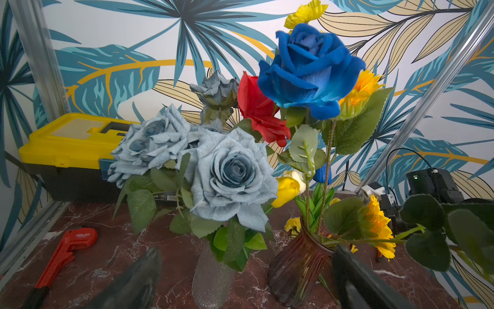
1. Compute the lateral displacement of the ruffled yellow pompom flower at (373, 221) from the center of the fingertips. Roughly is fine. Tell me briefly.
Maybe 20 centimetres right.
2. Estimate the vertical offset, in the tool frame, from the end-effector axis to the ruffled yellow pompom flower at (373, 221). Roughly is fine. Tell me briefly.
It's 13 centimetres down in the gripper's frame.
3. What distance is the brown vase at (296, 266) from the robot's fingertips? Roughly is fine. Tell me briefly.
Close to 32 centimetres.
